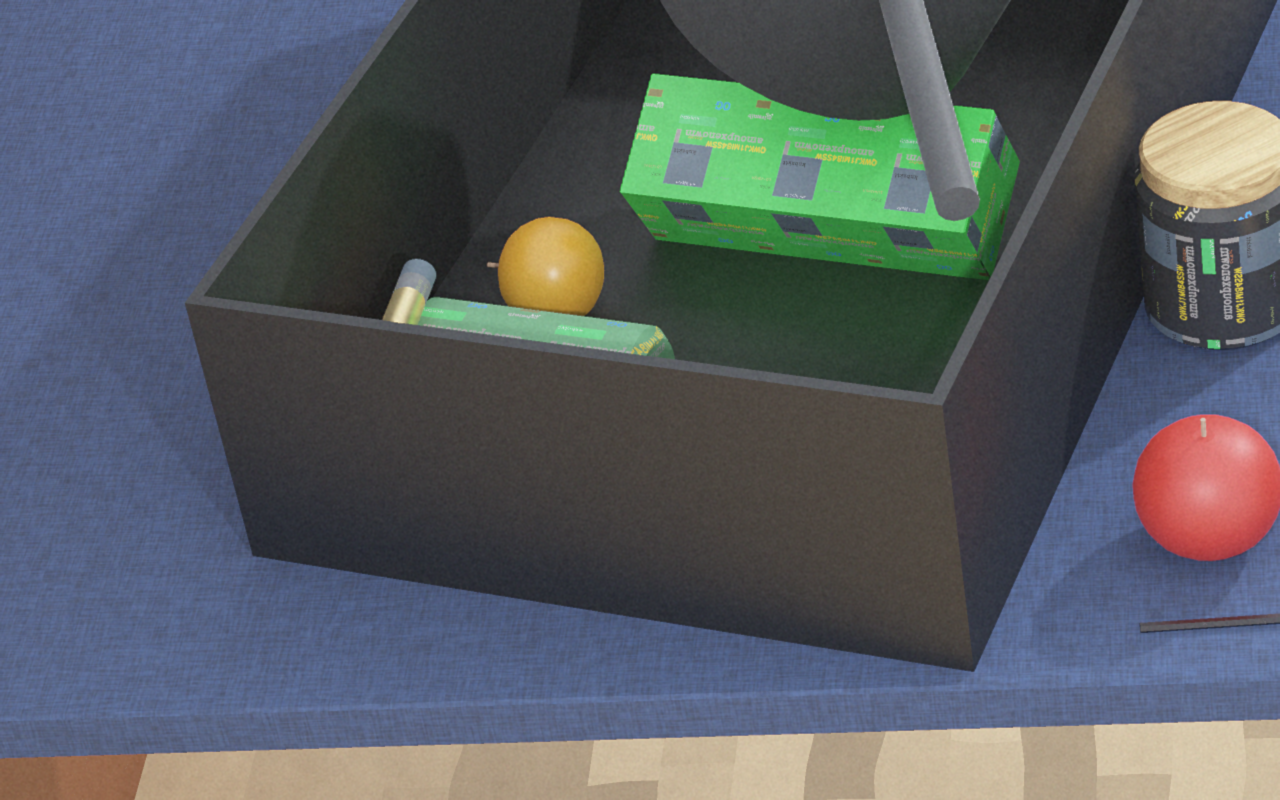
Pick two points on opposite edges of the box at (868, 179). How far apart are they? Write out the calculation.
Actual size ≈ 21.2 cm
Edges: (631, 151), (1010, 197)
Size in pixels = √((1010 − 631)² + (197 − 151)²) = 382 px
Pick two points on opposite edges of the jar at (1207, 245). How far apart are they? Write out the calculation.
Actual size ≈ 13.0 cm
Edges: (1207, 102), (1207, 348)
Size in pixels = 348 − 102 = 246 px
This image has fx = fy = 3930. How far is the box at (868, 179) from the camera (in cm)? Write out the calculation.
Depth = focal length × actual size / size in pixels = 3930 × 21.2 / 382 = 218.1 cm
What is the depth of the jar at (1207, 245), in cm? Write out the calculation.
Depth = focal length × actual size / size in pixels = 3930 × 13.0 / 246 = 207.7 cm
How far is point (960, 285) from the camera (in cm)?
216.4
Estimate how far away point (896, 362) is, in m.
2.119
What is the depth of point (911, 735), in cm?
294.8
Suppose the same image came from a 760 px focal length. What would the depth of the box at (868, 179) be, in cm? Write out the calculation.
Depth = focal length × actual size / size in pixels = 760 × 21.2 / 382 = 42.2 cm
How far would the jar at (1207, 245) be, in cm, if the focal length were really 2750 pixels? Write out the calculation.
Depth = focal length × actual size / size in pixels = 2750 × 13.0 / 246 = 145.3 cm
